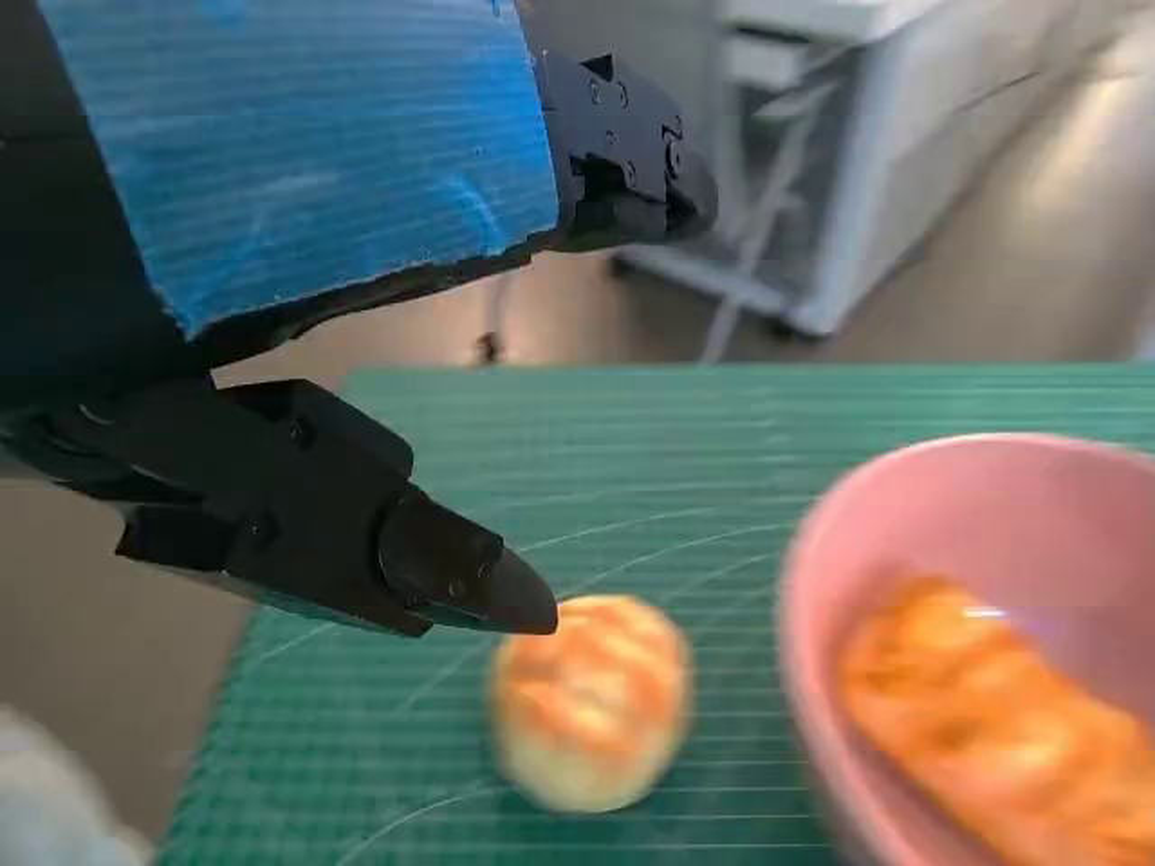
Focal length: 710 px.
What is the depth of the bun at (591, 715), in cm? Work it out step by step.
True span ≈ 7.4 cm
Opposite edges: (591, 596), (591, 812)
Span in the image = 812 − 596 = 216 px
Depth = focal length × true span ÷ span in the image = 710 × 7.4 ÷ 216 = 24.3 cm
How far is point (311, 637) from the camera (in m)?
0.311
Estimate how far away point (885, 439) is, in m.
0.412
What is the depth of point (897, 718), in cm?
23.3
